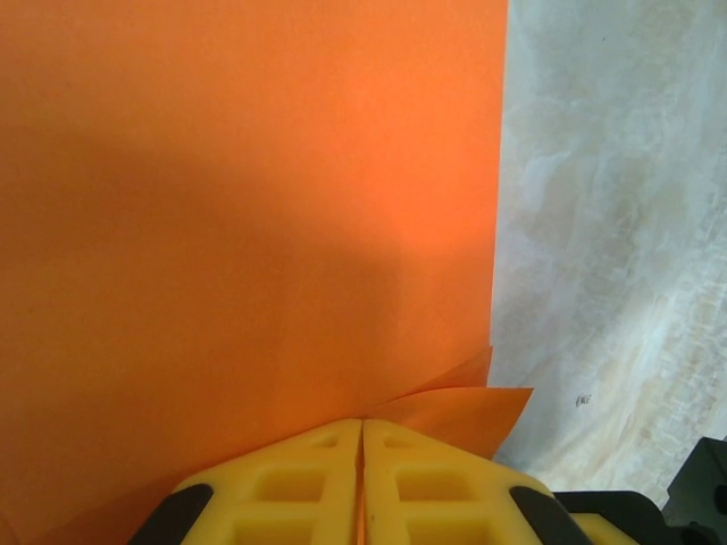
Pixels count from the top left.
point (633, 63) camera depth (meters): 0.125
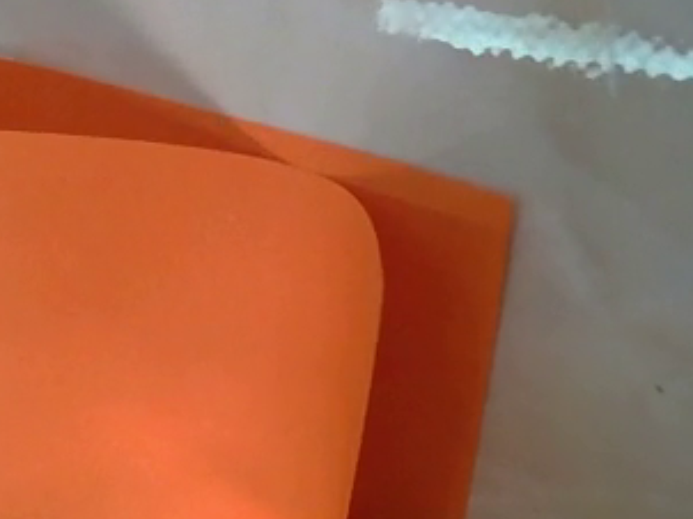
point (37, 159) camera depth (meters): 0.094
